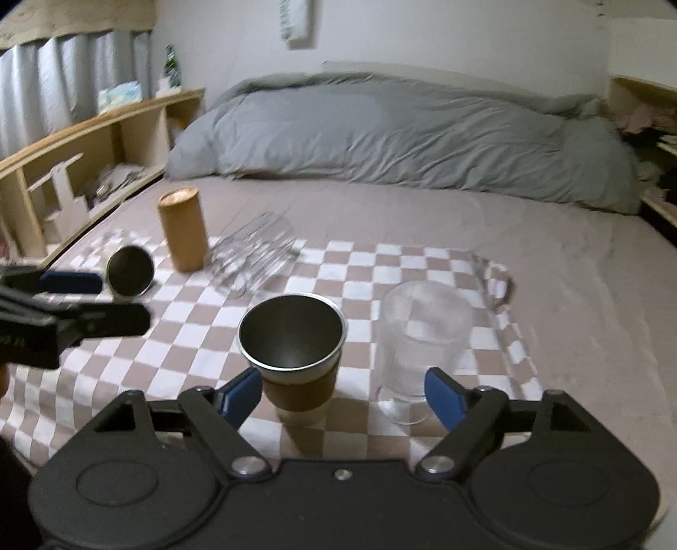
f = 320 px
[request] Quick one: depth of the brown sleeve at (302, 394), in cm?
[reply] 23.5cm.
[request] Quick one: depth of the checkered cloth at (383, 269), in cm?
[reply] 47.8cm.
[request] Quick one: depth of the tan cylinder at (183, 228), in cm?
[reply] 44.4cm.
